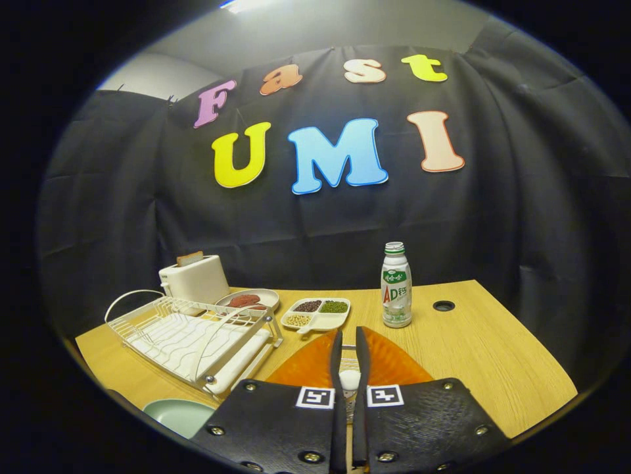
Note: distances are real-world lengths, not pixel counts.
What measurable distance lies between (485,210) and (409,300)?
1.712 ft

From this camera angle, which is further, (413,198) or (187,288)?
(413,198)

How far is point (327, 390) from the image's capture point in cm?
6.3

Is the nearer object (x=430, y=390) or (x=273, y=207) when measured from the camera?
(x=430, y=390)

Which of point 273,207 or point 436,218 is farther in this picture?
point 273,207

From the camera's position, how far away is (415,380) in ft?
0.217

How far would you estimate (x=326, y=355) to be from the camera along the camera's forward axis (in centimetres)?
10.0

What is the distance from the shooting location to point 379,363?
0.282 ft

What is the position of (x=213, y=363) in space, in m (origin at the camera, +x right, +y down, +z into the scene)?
(-0.146, 0.187, 0.216)

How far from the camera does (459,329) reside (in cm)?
31.6

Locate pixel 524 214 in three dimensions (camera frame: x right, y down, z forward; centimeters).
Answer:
(68.9, -9.9, 46.4)

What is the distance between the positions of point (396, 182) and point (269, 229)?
49.9 centimetres

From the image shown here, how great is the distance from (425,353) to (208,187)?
3.276ft

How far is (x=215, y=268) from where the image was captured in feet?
2.143

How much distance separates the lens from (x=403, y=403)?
0.160 feet

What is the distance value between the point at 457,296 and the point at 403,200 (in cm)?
39.7

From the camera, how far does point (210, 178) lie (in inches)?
33.29
